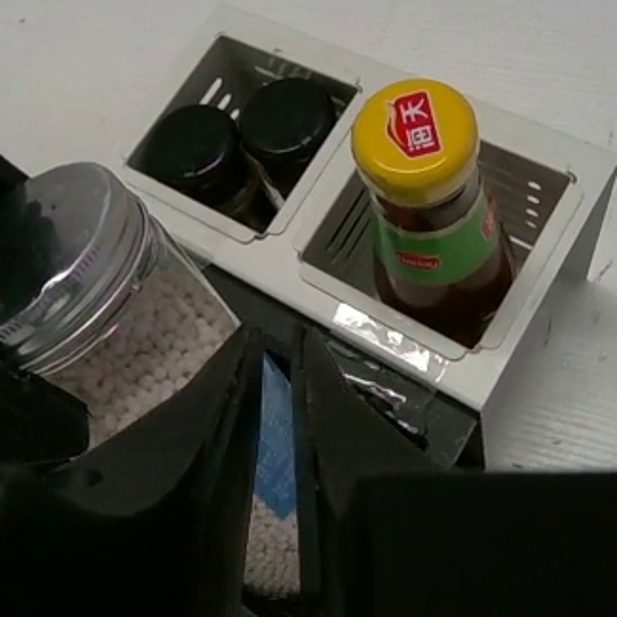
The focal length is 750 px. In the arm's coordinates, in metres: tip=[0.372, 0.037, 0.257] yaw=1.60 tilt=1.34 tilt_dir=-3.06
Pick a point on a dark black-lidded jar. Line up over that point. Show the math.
Dark black-lidded jar: pixel (289, 118)
Going straight down, the gripper lands at: (276, 344)
Gap right in the picture ≈ -0.027 m
Gap up in the picture ≈ 0.135 m
Picture right, in the arm's axes = (cos(yaw), sin(yaw)) = (cos(1.60), sin(1.60)) = (-0.029, 1.000)
Picture up, in the arm's axes = (-sin(yaw), cos(yaw)) = (-1.000, -0.029)
Move = gap right × picture right + gap up × picture up = -0.027 × (-0.029, 1.000) + 0.135 × (-1.000, -0.029) = (-0.134, -0.031) m
Goal = tip + move = (0.372, 0.037) + (-0.134, -0.031) = (0.238, 0.006) m
Distance to move = √((-0.134)² + (-0.031)²) = 0.138 m
Lined up before moving (within 0.02 m)? 0.138 ≥ 0.02, so no
